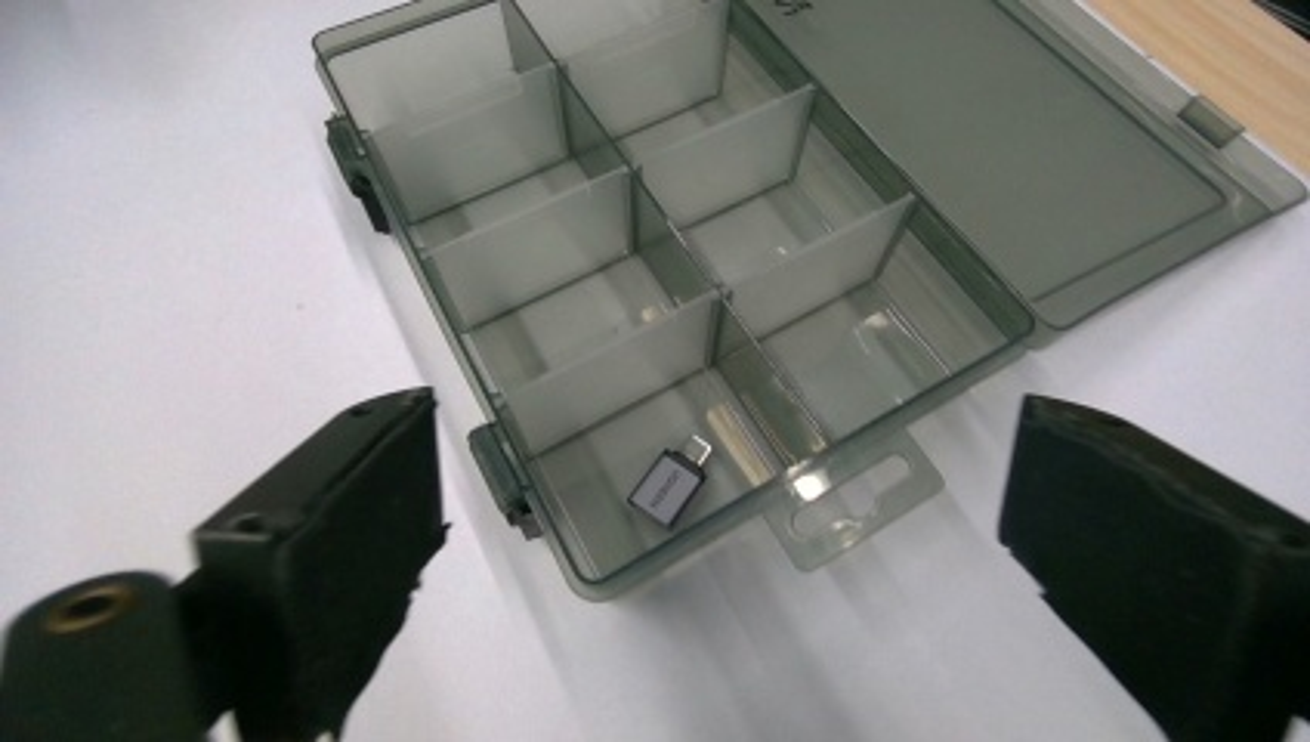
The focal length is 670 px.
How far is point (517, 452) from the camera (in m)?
0.153
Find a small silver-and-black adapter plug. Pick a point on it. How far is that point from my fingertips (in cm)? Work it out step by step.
Where the fingertips would meet: pixel (707, 410), depth ≈ 11.2 cm
Small silver-and-black adapter plug: pixel (671, 483), depth ≈ 18.5 cm
Ahead = object depth - fingertip depth = 18.5 - 11.2 = 7.3 cm
Right of the fingertips ≈ -0.4 cm
Down from the fingertips ≈ 2.5 cm
Straight-line distance = √(ahead² + right² + down²) = √(7.3² + (-0.4)² + 2.5²) = 7.7 cm
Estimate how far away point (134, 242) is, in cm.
23.3
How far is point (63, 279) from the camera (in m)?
0.227
